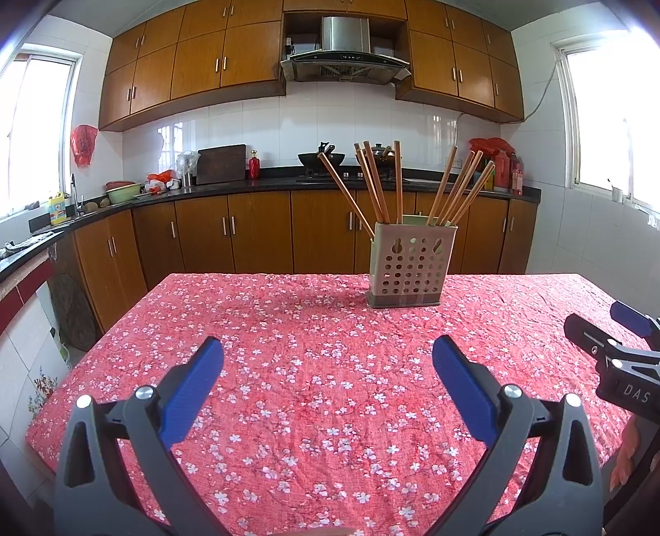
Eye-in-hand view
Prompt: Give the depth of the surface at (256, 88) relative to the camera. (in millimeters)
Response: 1370 mm

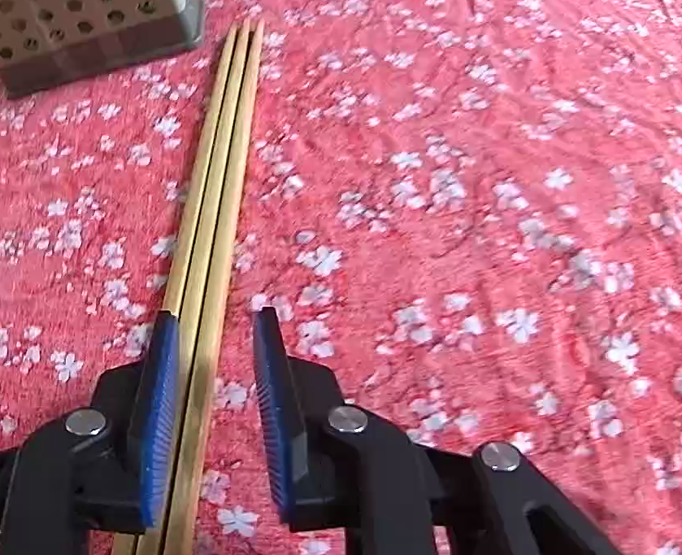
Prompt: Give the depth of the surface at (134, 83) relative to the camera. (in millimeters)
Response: 226 mm

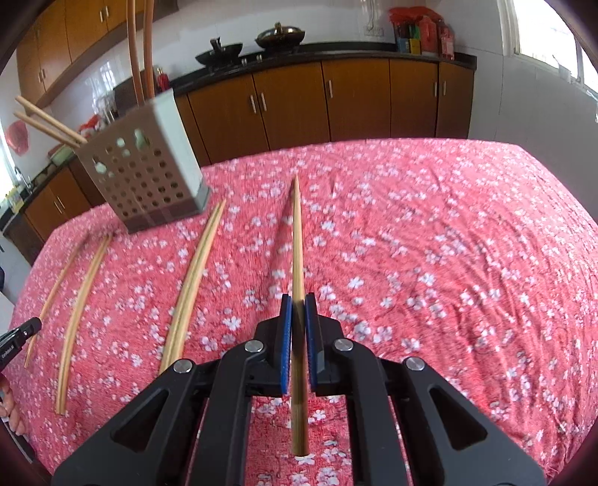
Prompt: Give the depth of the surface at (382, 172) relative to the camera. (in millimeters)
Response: 257 mm

